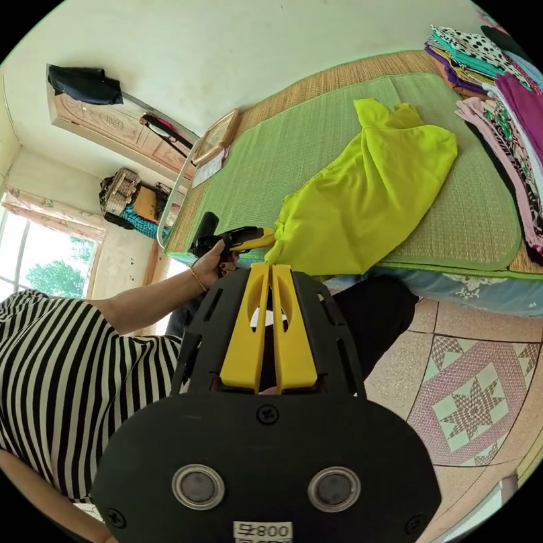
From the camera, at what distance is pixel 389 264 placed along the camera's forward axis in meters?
0.250

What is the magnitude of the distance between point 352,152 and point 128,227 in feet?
8.407

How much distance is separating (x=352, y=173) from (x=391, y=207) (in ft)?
0.334

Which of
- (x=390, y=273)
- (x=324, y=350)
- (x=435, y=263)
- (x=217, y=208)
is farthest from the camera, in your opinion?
(x=217, y=208)

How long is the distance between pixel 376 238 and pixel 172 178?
2055 mm

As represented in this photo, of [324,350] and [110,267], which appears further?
[110,267]

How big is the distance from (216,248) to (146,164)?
6.077 feet

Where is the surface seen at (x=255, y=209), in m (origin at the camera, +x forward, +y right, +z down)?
(0.489, -0.043, -0.168)

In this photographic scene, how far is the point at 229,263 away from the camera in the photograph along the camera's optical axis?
0.356m

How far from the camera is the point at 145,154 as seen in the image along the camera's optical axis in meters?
1.308

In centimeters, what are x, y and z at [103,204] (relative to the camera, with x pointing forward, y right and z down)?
(147.6, -183.7, -73.0)

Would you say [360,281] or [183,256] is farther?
[183,256]

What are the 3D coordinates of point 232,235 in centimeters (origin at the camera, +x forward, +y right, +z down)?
(34.4, -7.3, -6.7)

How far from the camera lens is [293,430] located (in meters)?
0.041

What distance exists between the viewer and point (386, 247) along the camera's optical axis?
250 mm

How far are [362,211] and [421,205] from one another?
0.098m

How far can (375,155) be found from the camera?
266 mm

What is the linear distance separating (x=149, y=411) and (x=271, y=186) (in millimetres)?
511

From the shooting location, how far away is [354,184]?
0.291m

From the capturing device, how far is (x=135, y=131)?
96.5 cm

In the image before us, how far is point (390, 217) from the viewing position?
24.7 cm

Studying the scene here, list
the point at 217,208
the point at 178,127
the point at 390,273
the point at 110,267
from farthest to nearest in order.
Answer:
the point at 110,267 → the point at 178,127 → the point at 217,208 → the point at 390,273

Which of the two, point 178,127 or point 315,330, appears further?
point 178,127
